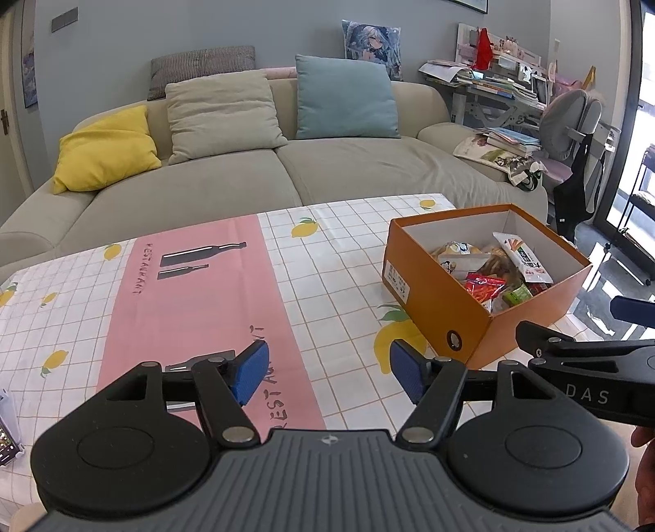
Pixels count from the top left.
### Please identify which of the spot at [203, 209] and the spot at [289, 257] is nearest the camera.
the spot at [289, 257]

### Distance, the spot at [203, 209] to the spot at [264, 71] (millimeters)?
approx. 821mm

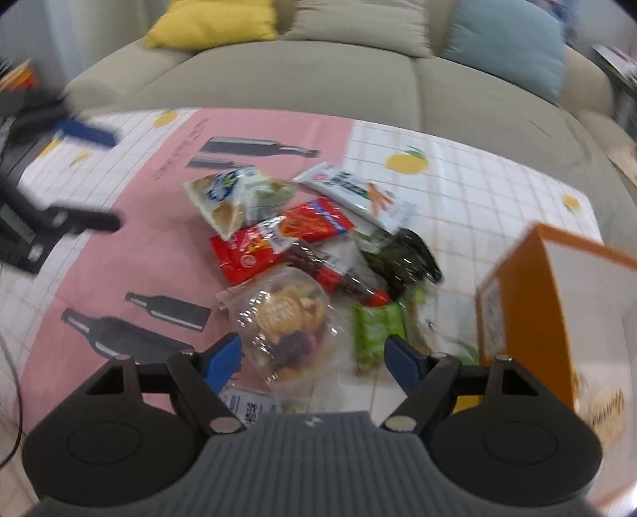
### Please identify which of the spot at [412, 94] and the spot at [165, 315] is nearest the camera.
the spot at [165, 315]

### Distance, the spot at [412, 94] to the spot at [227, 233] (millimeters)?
approx. 543mm

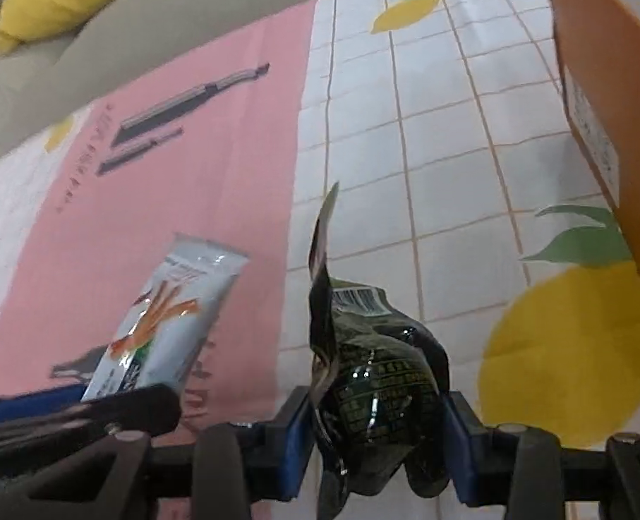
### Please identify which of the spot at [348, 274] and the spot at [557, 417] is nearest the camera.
the spot at [557, 417]

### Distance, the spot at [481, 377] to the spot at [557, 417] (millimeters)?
approx. 35mm

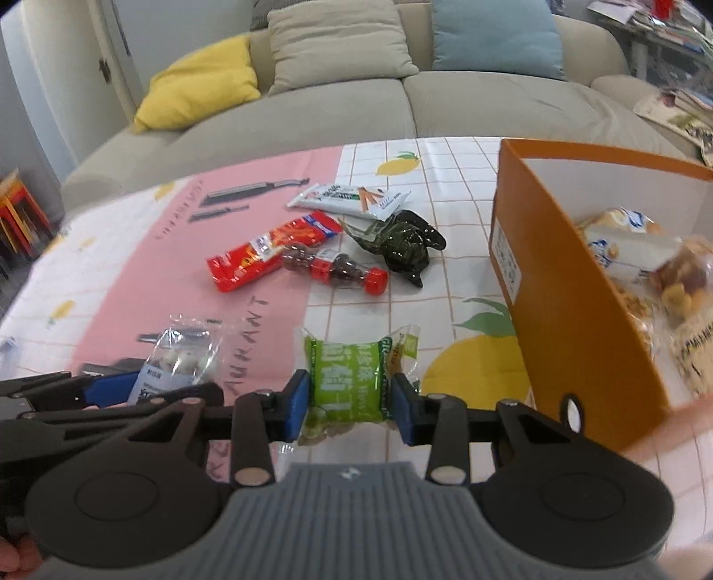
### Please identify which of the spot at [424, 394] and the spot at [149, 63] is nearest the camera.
the spot at [424, 394]

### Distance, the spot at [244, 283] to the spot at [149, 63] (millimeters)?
approx. 1613mm

